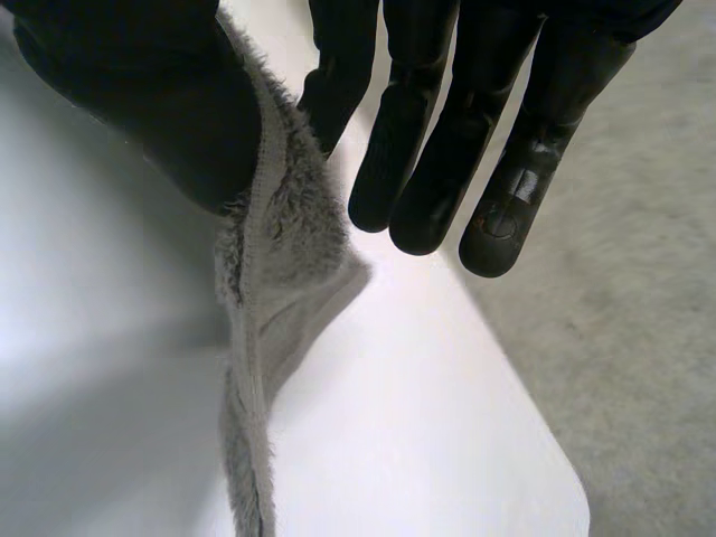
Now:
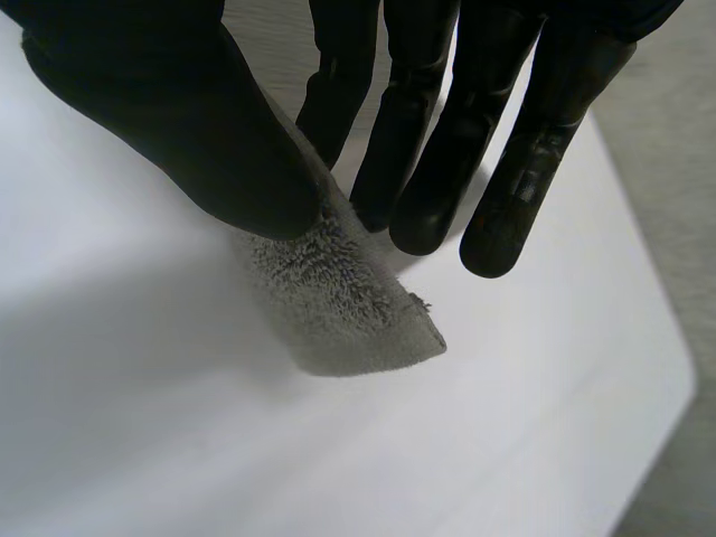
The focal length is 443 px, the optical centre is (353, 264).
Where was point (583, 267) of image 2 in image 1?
[472, 419]
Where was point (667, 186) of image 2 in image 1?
[523, 319]
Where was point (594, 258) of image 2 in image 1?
[480, 405]
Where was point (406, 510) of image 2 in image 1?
out of view
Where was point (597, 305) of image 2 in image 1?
[493, 455]
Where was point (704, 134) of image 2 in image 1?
[541, 275]
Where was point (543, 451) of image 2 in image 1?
out of view
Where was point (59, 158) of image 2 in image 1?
out of view
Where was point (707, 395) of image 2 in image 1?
[601, 512]
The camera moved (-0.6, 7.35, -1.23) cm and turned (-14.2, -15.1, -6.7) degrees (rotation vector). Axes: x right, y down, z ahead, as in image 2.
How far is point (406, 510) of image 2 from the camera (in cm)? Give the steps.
Match in image 1: out of view, so can't triangulate
Depth by eye ≈ 27.8 cm
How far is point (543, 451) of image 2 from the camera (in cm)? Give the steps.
Match in image 1: out of view, so can't triangulate
Depth by eye ≈ 37.5 cm
